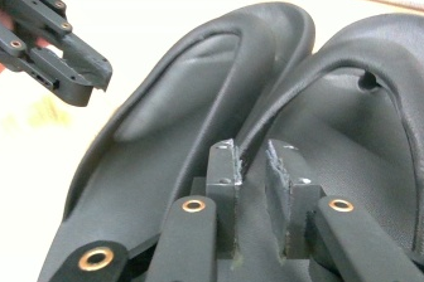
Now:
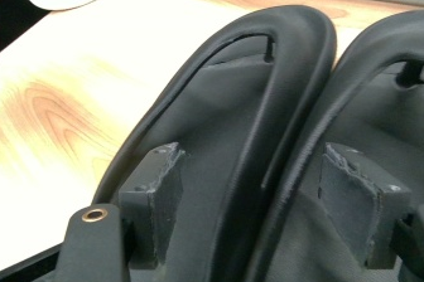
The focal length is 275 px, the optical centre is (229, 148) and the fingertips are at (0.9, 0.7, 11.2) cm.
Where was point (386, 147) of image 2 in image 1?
[338, 147]
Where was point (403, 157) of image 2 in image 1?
[350, 157]
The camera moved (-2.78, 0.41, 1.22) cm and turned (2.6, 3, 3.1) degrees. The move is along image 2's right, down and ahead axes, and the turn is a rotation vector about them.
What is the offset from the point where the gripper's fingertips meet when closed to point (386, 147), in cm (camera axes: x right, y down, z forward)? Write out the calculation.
In image 1: (338, 147)
Lens distortion: small
With the camera's turn undone = (338, 147) rotated by (-2.6, -3, -3.1) degrees = (322, 154)
Disparity in x = 322 - 386 = -64 px
Pixels from centre = 322 - 229 = 93 px
Depth = (focal length · move right - pixels from centre · move ahead) / disparity = (275 · (-2.78) - 93 · 1.22) / (-64) = (-764.5 - 113.46) / (-64) = -877.96 / (-64) = 13.7 cm
Right of the camera = (x - centre x) · depth / focal length = (386 - 229) · 13.7 / 275 = 7.8 cm
Down from the camera = (y - centre y) · depth / focal length = (147 - 148) · 13.7 / 275 = 0.0 cm
Offset = (right, down, depth) - fingertips = (7.8, 0.0, 13.7) - (0.9, 0.7, 11.2) = (6.9, -0.7, 2.5) cm
If I closed now, would that point be between the fingertips? no
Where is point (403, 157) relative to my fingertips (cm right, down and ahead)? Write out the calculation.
In image 1: (350, 157)
Lens distortion: small
With the camera's turn undone = (350, 157) rotated by (-2.6, -3, -3.1) degrees = (334, 163)
Disparity in x = 334 - 403 = -69 px
Pixels from centre = 334 - 229 = 105 px
Depth = (focal length · move right - pixels from centre · move ahead) / disparity = (275 · (-2.78) - 105 · 1.22) / (-69) = (-764.5 - 128.1) / (-69) = -892.6 / (-69) = 12.9 cm
Right of the camera = (x - centre x) · depth / focal length = (403 - 229) · 12.9 / 275 = 8.2 cm
Down from the camera = (y - centre y) · depth / focal length = (157 - 148) · 12.9 / 275 = 0.4 cm
Offset = (right, down, depth) - fingertips = (8.2, 0.4, 12.9) - (0.9, 0.7, 11.2) = (7.3, -0.3, 1.7) cm
If I closed now, would that point be between the fingertips? no
